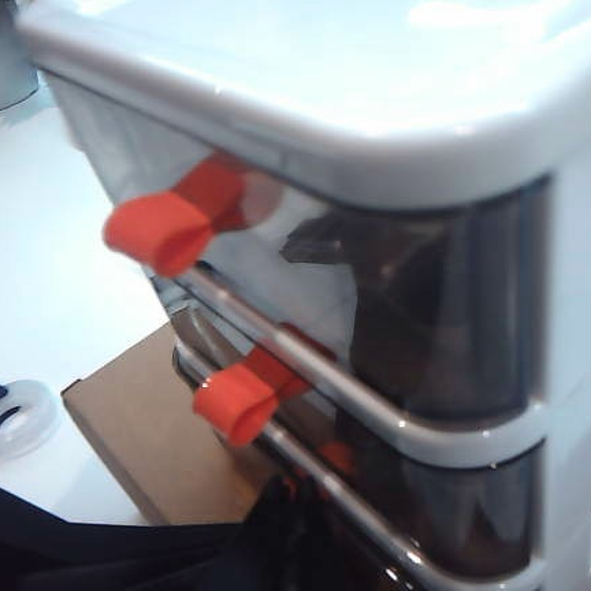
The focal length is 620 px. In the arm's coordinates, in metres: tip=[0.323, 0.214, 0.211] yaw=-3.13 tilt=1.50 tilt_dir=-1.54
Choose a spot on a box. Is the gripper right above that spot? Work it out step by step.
Box: at (140, 441)
Going straight down, the gripper lands: below the picture
Gap right in the picture ≈ -0.089 m
Gap up in the picture ≈ 0.094 m
Picture right, in the arm's axes = (cos(yaw), sin(yaw)) = (cos(-3.13), sin(-3.13)) = (-1.000, -0.012)
Picture up, in the arm's axes = (-sin(yaw), cos(yaw)) = (0.012, -1.000)
Move = gap right * picture right + gap up * picture up = -0.089 * (-1.000, -0.012) + 0.094 * (0.012, -1.000) = (0.090, -0.093) m
Goal = tip + move = (0.323, 0.214) + (0.090, -0.093) = (0.413, 0.121) m
Length of the move = sqrt(0.090^2 + (-0.093)^2) = 0.129 m
Lined up (within 0.02 m)? 0.129 >= 0.02, so no
